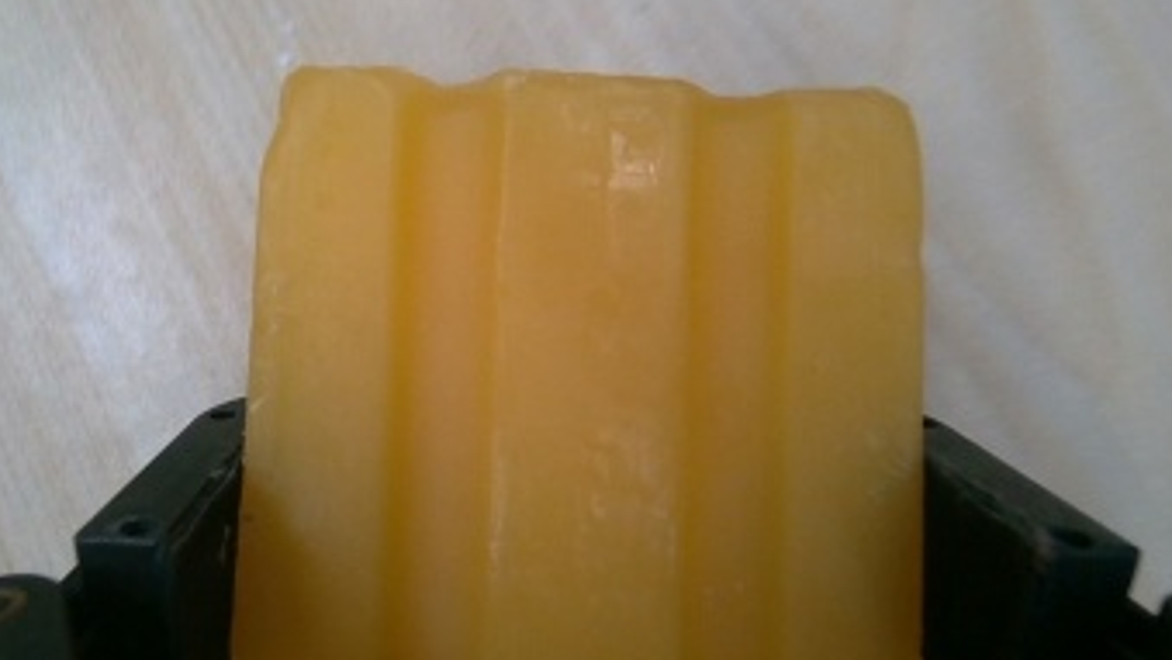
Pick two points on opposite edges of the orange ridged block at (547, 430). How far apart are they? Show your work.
Real size ~ 6.9 cm
Edges: (247, 430), (921, 430)
Size in the image = 921 - 247 = 674 px
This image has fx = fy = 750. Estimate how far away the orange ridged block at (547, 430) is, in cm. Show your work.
Distance from the camera = focal length * real size / size in the image = 750 * 6.9 / 674 = 7.7 cm
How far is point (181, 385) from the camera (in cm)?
11.2
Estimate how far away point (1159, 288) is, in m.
0.115
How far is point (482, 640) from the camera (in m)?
0.073
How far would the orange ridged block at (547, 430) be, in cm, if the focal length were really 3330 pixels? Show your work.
Distance from the camera = focal length * real size / size in the image = 3330 * 6.9 / 674 = 34.1 cm
